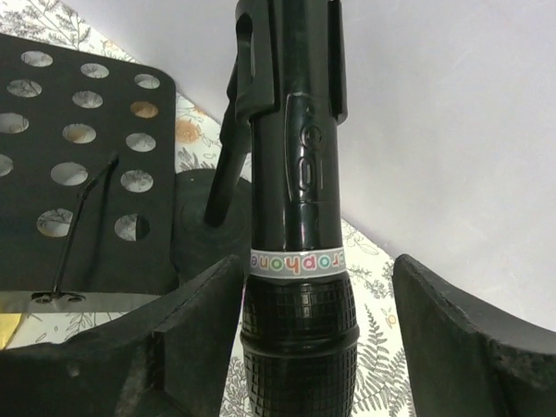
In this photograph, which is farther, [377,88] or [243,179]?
[243,179]

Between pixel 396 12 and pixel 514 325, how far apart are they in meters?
0.22

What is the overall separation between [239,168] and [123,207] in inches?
3.49

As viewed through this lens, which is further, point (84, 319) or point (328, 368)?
point (84, 319)

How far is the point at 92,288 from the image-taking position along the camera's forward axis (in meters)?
0.24

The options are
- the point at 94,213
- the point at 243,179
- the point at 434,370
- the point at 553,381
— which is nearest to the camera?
the point at 553,381

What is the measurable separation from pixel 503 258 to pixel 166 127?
0.996 feet

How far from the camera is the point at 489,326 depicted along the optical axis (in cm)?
7.5

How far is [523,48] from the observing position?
210mm

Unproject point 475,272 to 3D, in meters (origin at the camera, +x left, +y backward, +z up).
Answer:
(-0.175, -0.338, -0.057)

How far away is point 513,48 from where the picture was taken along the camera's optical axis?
8.36 inches

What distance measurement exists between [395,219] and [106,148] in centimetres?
24.4

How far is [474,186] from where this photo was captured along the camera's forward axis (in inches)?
11.22

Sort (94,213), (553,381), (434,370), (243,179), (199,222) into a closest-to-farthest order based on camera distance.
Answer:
(553,381)
(434,370)
(94,213)
(199,222)
(243,179)

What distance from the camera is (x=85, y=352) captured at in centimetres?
6.3

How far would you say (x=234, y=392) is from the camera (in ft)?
0.92

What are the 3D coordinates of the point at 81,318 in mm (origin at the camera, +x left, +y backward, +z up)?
(131, -280, -74)

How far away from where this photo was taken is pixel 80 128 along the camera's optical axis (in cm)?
32.2

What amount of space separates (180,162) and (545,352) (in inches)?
13.59

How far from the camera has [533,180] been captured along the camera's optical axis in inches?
10.02

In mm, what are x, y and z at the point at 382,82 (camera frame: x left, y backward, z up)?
(-73, -275, 88)

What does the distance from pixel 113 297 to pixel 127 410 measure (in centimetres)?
18.5

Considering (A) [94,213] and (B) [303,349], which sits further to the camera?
(A) [94,213]
